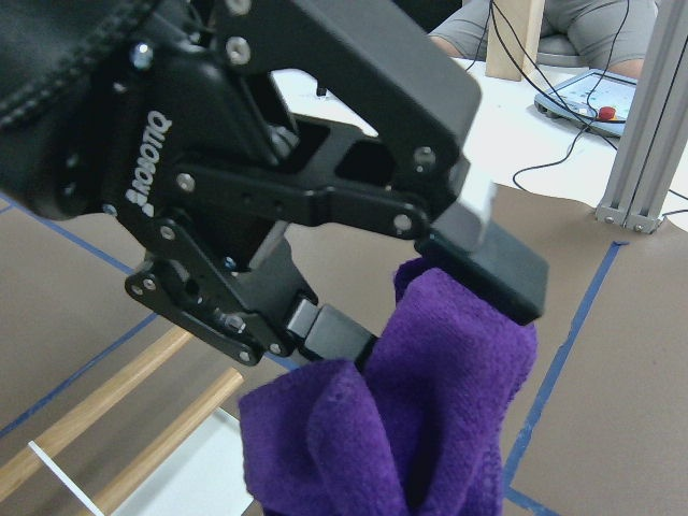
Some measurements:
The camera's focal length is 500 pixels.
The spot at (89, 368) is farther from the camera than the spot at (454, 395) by 0.38 metres.
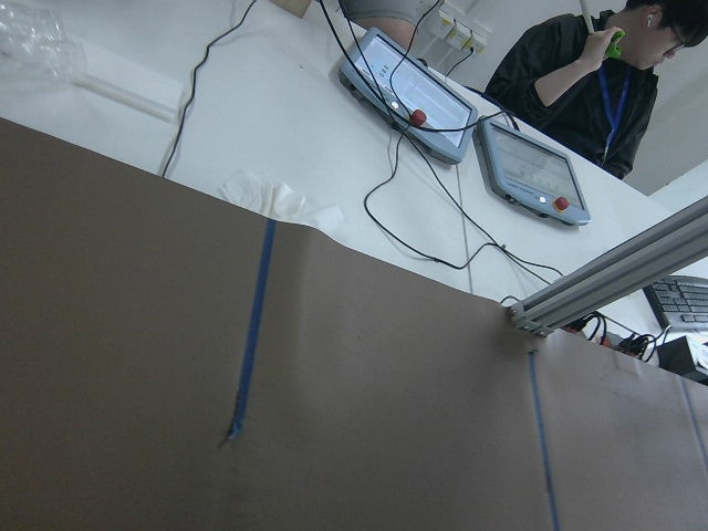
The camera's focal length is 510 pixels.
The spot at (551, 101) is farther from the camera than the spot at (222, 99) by 0.60 metres.
